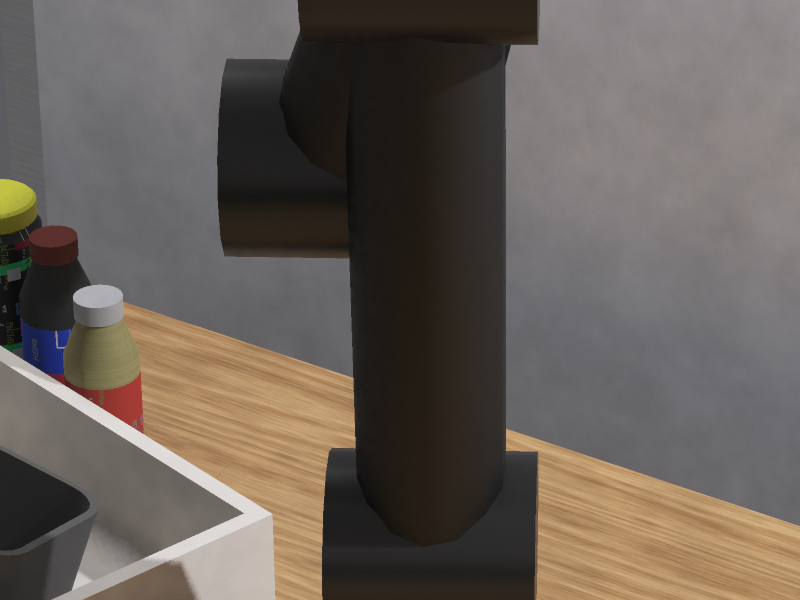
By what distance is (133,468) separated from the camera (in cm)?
206.1

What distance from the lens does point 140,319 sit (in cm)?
234.7

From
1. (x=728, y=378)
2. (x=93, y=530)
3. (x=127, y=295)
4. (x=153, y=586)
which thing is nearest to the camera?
(x=153, y=586)

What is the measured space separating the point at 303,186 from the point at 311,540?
0.42 m

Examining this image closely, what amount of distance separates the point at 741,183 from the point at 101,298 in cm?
42.4

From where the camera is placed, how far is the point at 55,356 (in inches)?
85.68

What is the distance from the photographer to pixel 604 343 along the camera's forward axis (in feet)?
7.71

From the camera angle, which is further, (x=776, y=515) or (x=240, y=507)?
(x=776, y=515)

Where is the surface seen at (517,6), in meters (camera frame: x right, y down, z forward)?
(0.054, -0.134, 1.601)

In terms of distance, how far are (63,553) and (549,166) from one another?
0.51 meters

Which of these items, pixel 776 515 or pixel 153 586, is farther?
pixel 776 515

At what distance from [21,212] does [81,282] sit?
0.06 metres

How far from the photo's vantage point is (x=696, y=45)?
2.21 meters

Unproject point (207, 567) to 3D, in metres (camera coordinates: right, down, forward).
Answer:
(-0.108, 0.150, 1.961)

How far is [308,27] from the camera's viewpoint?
1.62 meters

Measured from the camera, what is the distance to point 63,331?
7.114 ft

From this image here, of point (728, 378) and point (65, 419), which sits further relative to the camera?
point (728, 378)

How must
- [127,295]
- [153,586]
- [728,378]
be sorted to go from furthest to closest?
[127,295] > [728,378] > [153,586]

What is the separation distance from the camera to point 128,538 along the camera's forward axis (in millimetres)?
2092

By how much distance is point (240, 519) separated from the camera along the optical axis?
6.484ft

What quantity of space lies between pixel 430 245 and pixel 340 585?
0.704 ft

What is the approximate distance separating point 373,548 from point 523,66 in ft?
1.88

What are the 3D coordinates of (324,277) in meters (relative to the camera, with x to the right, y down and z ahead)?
(-0.053, -0.016, 2.476)
